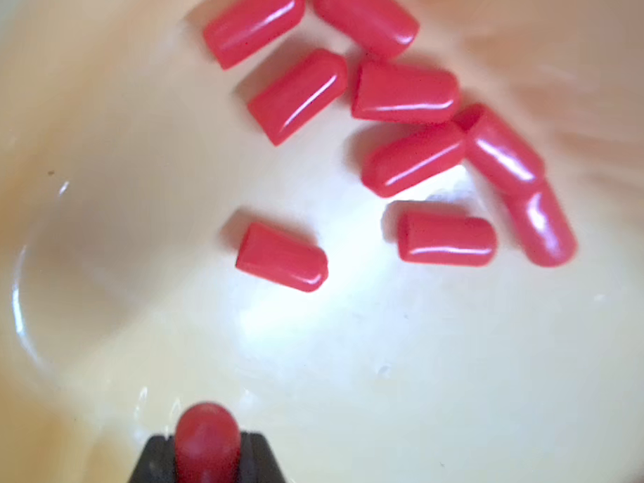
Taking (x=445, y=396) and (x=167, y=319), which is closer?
(x=167, y=319)

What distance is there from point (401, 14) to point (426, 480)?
0.456ft

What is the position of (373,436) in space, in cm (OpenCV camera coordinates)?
(1.4, 5.7, 16.6)

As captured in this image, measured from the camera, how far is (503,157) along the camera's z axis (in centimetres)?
12.9

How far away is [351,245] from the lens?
0.457 ft

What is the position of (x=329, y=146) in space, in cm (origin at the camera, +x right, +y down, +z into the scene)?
(0.1, -2.4, 12.7)

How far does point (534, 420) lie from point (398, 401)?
4.3 cm

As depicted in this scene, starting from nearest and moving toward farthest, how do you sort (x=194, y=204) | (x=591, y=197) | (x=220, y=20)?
(x=220, y=20)
(x=194, y=204)
(x=591, y=197)

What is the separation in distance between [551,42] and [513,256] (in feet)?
0.18

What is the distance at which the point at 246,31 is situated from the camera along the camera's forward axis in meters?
0.11

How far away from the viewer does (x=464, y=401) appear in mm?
166

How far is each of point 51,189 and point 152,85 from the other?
4.0 centimetres

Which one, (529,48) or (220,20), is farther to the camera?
(529,48)

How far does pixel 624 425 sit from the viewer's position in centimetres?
18.0

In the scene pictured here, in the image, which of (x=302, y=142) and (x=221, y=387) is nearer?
(x=302, y=142)

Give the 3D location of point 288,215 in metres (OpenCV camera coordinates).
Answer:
(-0.010, -0.007, 0.133)

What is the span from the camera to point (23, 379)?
136 mm

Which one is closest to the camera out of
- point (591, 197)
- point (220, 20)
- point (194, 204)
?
point (220, 20)

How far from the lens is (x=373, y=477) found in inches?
6.80

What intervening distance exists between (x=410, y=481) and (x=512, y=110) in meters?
0.12

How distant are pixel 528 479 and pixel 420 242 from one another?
0.312ft

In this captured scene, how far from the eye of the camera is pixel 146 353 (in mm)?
142

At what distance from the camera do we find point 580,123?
0.14m
